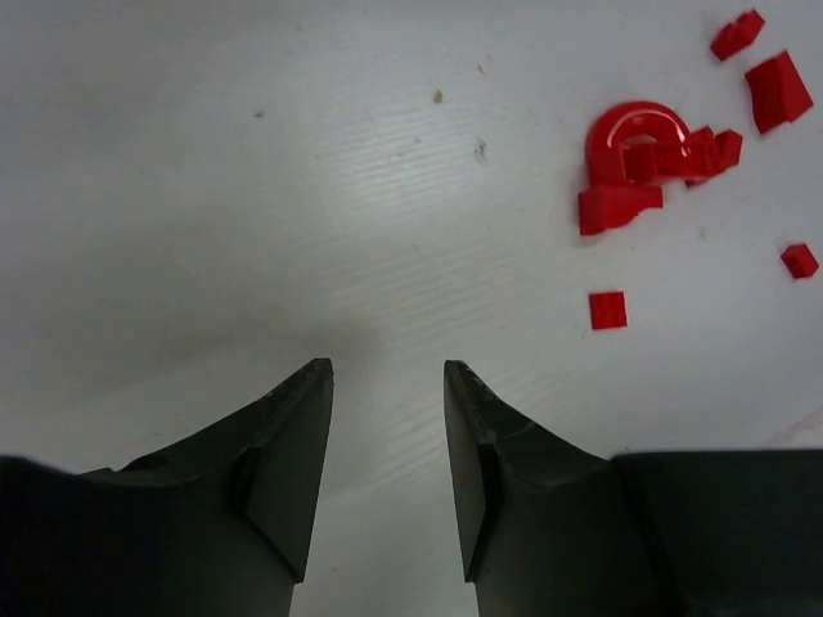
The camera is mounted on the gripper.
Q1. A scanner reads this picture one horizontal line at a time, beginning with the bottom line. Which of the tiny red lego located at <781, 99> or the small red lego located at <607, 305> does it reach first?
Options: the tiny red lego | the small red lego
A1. the small red lego

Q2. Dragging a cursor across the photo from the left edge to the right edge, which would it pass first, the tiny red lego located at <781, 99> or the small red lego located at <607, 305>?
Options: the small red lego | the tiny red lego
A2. the small red lego

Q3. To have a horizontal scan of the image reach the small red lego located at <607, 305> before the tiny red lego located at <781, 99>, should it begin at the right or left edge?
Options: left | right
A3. left

